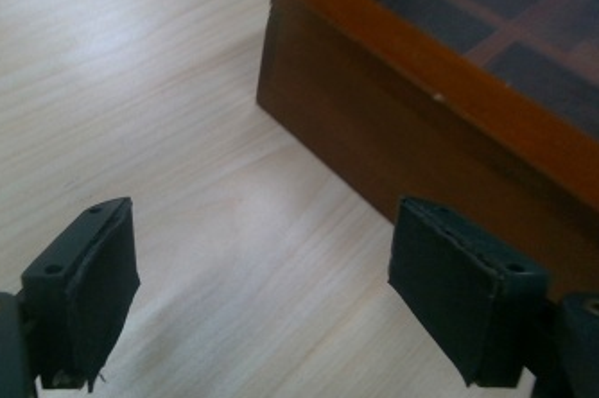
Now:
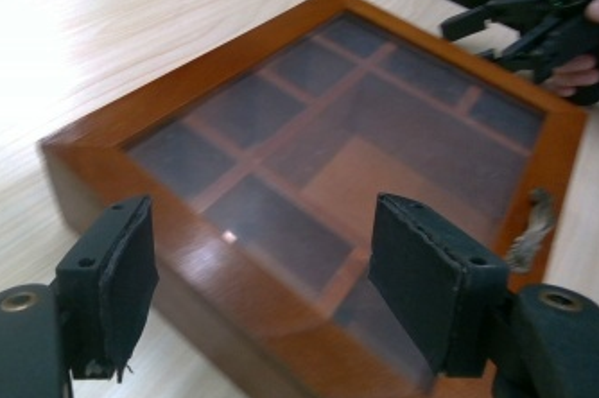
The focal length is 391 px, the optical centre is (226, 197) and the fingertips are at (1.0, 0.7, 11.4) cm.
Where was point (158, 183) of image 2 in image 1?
[424, 36]
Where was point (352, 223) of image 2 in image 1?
out of view
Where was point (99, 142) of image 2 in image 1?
out of view
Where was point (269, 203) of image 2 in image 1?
[543, 66]
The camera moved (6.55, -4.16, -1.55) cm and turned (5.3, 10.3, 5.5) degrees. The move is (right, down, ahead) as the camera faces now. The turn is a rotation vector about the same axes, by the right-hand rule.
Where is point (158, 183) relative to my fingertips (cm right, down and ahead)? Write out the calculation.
Same point in image 1: (424, 36)
Lens distortion: small
Without the rotation = (424, 36) rotated by (-5.3, -10.3, -5.5) degrees = (325, 73)
Shift in x = 325 - 158 = 167 px
Pixels from centre = 325 - 226 = 99 px
Depth = (focal length · move right - pixels from centre · move ahead) / shift = (391 · 6.55 - 99 · (-1.55)) / 167 = (2561.05 - (-153.45)) / 167 = 2714.5 / 167 = 16.3 cm
Right of the camera = (x - centre x) · depth / focal length = (158 - 226) · 16.3 / 391 = -2.8 cm
Down from the camera = (y - centre y) · depth / focal length = (183 - 197) · 16.3 / 391 = -0.6 cm
From the fingertips = (right, down, depth) - fingertips = (-2.8, -0.6, 16.3) - (1.0, 0.7, 11.4) = (-3.8, -1.3, 4.9) cm
Between the fingers? no
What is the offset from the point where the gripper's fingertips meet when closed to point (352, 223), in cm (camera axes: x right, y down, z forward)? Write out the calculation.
Same point in image 1: out of view, so can't triangulate
Estimated depth ≈ 17.7 cm
Right of the camera = (x - centre x) · depth / focal length = (352 - 226) · 17.7 / 391 = 5.7 cm
Down from the camera = (y - centre y) · depth / focal length = (223 - 197) · 17.7 / 391 = 1.2 cm
From the fingertips = (right, down, depth) - fingertips = (5.7, 1.2, 17.7) - (1.0, 0.7, 11.4) = (4.7, 0.5, 6.3) cm
Between the fingers? no
